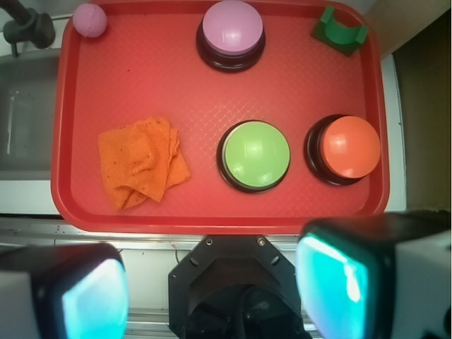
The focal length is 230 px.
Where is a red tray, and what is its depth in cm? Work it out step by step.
Location: (124, 77)
Endpoints: (55, 117), (384, 117)
Apparent size = 384 − 55 = 329 px
True size ≈ 40.5 cm
Depth = focal length × true size / apparent size = 230 × 40.5 / 329 = 28.3 cm
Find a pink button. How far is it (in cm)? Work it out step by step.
Location: (233, 27)
Endpoints: (203, 27), (263, 27)
Apparent size = 263 − 203 = 60 px
True size ≈ 6.9 cm
Depth = focal length × true size / apparent size = 230 × 6.9 / 60 = 26.4 cm
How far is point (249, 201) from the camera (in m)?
0.281
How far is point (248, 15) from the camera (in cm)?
25.9
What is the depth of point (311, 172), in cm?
28.4
